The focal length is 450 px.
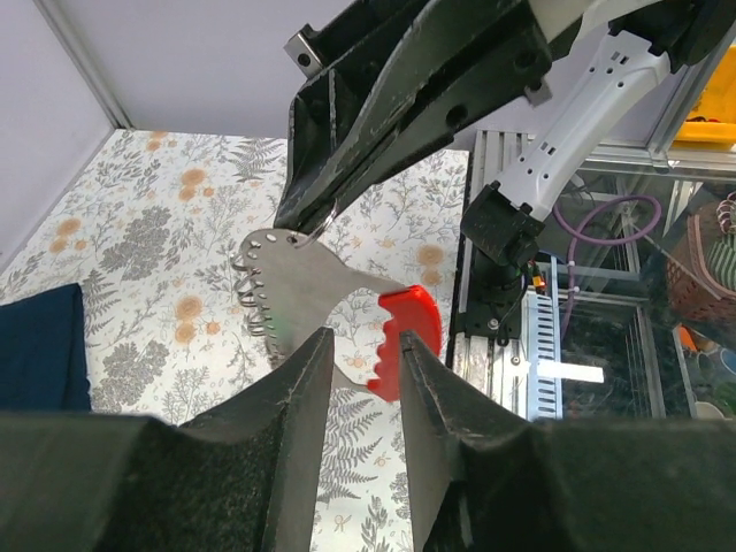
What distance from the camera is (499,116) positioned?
0.78 meters

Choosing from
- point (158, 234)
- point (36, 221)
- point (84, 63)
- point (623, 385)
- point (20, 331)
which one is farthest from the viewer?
point (84, 63)

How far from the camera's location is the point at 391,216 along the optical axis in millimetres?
706

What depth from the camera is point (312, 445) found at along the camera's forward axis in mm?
100

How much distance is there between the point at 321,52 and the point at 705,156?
2.594 feet

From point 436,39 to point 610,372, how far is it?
1.653 ft

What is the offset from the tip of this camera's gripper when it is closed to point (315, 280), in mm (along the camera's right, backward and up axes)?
(-17, -16, 19)

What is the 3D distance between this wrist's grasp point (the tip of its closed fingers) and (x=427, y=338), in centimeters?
4.2

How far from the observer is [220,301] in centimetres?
63.9

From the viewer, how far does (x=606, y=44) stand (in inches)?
17.21

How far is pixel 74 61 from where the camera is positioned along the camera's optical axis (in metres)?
0.82

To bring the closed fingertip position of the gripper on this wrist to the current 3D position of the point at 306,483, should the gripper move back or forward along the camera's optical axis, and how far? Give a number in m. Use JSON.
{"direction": "back", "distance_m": 0.058}

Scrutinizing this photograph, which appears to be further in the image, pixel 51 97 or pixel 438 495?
pixel 51 97

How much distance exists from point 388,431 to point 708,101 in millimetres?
813

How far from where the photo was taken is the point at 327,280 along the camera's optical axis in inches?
6.52

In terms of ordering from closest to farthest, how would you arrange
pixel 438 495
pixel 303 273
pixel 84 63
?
pixel 438 495
pixel 303 273
pixel 84 63

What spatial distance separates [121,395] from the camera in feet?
1.87

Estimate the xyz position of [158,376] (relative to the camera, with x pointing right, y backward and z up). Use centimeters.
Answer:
(-27.7, -58.0, -12.3)

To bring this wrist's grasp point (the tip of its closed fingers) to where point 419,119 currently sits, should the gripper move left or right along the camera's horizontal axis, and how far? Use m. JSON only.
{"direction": "right", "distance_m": 0.022}

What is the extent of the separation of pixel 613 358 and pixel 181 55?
2.775 ft

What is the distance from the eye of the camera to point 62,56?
797 mm

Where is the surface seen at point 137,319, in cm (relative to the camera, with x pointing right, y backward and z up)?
(-33.3, -63.3, -5.3)

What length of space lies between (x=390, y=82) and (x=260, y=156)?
704mm

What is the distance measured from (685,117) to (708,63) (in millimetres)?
88

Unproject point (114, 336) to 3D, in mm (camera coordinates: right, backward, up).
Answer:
(-358, -619, -76)

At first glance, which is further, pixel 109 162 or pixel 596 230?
pixel 109 162

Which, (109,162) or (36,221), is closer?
(36,221)
